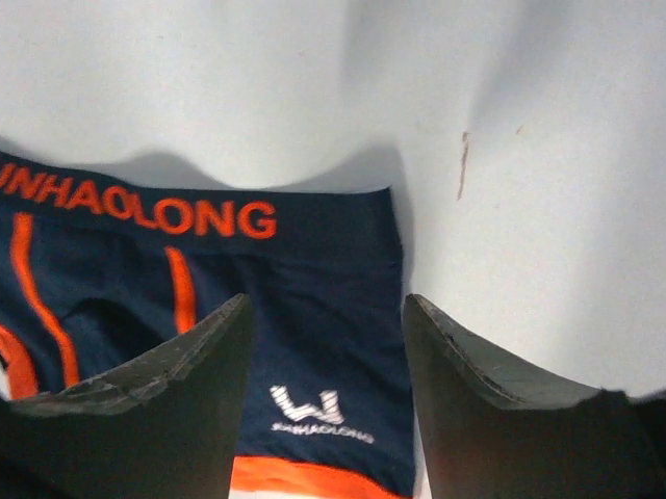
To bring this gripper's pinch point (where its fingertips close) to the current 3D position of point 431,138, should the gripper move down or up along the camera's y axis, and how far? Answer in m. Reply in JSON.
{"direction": "up", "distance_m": 0.059}

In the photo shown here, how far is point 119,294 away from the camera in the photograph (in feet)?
0.786

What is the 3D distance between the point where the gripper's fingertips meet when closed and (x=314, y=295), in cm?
5.3

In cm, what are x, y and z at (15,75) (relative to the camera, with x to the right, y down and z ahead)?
(-16.4, -9.0, 22.8)

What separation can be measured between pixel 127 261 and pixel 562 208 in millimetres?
204

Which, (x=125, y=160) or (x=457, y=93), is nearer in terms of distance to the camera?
(x=457, y=93)

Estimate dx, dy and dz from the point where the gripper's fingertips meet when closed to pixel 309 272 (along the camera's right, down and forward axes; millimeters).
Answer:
(-9, -8, 47)

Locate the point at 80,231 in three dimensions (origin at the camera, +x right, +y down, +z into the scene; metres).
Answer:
(-0.133, -0.010, 0.233)

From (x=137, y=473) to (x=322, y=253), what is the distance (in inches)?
5.30

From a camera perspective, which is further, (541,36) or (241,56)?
(241,56)

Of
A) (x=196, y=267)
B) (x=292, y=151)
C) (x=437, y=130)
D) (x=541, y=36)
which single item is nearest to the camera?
(x=541, y=36)

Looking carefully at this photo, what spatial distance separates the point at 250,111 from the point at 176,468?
0.492ft

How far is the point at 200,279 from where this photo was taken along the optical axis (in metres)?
0.217

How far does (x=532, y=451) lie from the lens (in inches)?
2.17

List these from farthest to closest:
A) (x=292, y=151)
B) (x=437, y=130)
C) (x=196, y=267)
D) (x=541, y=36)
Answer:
(x=196, y=267)
(x=292, y=151)
(x=437, y=130)
(x=541, y=36)

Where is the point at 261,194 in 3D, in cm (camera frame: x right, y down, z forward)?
(-3.2, -2.4, 20.0)

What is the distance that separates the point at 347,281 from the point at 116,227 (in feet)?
0.418

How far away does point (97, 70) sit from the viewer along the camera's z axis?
0.209m

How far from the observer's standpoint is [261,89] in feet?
0.602

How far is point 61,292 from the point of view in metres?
0.253

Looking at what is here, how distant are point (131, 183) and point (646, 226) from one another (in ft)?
0.735

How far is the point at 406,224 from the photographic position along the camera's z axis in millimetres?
184

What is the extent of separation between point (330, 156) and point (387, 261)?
0.049m

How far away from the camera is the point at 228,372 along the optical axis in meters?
0.109

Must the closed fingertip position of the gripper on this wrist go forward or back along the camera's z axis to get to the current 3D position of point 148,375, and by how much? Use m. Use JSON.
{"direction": "back", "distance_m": 0.069}

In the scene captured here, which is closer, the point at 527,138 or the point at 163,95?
the point at 527,138

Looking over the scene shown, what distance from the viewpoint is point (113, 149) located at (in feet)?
0.733
